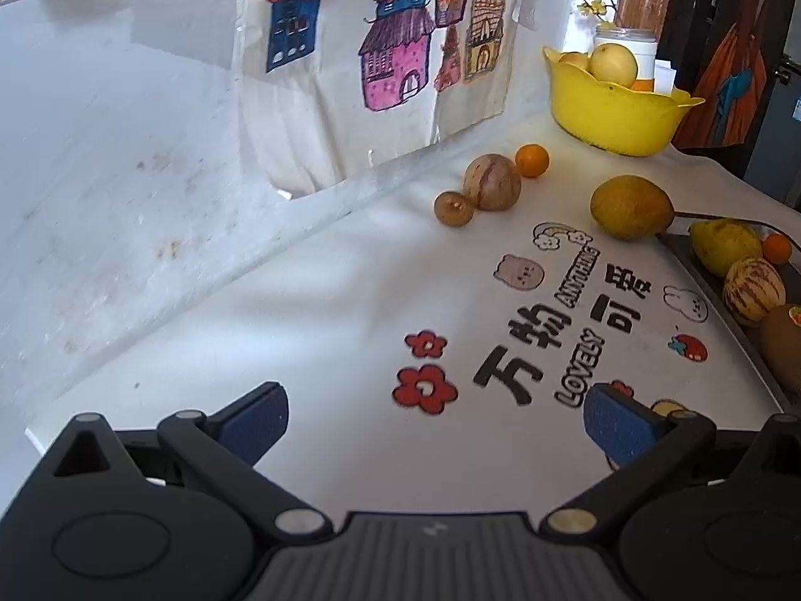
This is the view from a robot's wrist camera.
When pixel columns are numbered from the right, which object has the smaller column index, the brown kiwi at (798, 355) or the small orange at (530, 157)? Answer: the brown kiwi
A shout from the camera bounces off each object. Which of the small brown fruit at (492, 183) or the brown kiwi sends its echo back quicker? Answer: the brown kiwi
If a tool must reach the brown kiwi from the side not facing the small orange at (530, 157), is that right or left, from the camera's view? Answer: right
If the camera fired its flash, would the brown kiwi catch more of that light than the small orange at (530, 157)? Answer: yes
